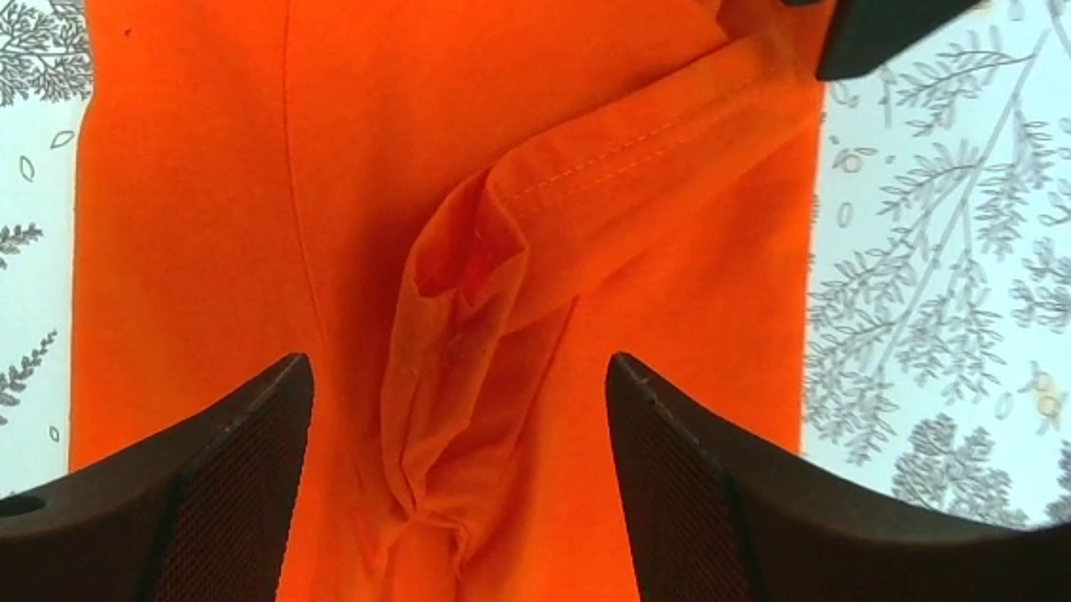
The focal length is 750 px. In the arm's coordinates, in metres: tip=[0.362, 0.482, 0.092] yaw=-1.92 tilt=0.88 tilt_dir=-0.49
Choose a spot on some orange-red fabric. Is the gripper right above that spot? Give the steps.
Orange-red fabric: pixel (452, 122)
Going straight down, the gripper lands at: (434, 351)
Offset right in the picture ≈ 0.007 m
Offset up in the picture ≈ 0.061 m
Picture right, in the arm's axes = (cos(yaw), sin(yaw)) = (cos(-1.92), sin(-1.92)) = (-0.342, -0.940)
Picture up, in the arm's axes = (-sin(yaw), cos(yaw)) = (0.940, -0.342)
Move = offset right · picture right + offset up · picture up = 0.007 · (-0.342, -0.940) + 0.061 · (0.940, -0.342) = (0.055, -0.027) m
Target = tip + move = (0.362, 0.482) + (0.055, -0.027) = (0.417, 0.455) m
Distance to move = √(0.055² + (-0.027)²) = 0.061 m
Lined up (within 0.02 m)? 0.061 ≥ 0.02, so no
